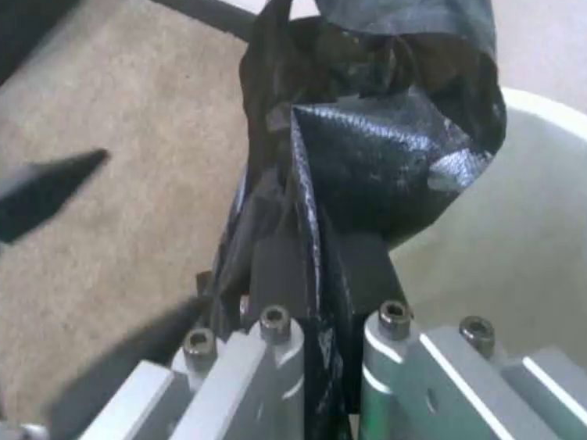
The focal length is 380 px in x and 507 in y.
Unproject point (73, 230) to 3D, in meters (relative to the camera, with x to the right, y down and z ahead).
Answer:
(-0.367, 0.014, 0.617)

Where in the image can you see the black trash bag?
(378,135)

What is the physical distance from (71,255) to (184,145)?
22.9cm

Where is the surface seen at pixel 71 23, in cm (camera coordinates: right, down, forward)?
(-51.8, -34.5, 86.1)

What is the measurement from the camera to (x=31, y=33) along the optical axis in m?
0.822

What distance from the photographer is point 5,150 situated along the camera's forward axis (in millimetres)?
734

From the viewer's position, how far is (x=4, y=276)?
60.3 cm

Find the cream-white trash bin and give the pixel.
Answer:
(574, 222)

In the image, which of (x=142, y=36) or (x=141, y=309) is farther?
(x=142, y=36)

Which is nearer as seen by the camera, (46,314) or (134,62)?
(46,314)

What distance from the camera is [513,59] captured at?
0.463 meters

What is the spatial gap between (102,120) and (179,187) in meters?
0.222

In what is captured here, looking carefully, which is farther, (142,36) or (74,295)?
(142,36)

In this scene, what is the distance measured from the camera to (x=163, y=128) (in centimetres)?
69.7

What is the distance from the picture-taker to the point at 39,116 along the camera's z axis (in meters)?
0.751

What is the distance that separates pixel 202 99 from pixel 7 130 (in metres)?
0.421

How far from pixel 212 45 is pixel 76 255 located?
1.283 ft

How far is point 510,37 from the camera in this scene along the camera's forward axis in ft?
1.472

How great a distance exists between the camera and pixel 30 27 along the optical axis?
0.814 m
